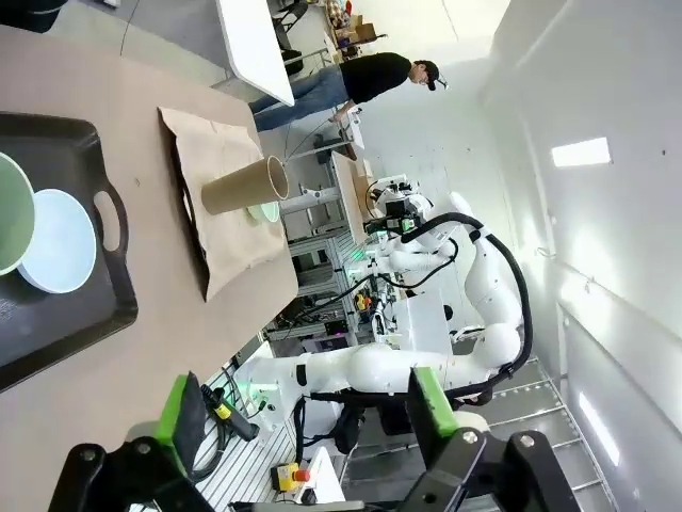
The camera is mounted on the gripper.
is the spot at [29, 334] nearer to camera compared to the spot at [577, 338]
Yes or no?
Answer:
Yes.
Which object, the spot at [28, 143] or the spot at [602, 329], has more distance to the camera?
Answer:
The spot at [602, 329].
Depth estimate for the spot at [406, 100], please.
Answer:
Roughly 5.2 m.
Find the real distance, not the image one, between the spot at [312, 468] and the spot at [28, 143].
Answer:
Roughly 1.2 m.
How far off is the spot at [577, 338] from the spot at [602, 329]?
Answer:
Roughly 0.6 m.
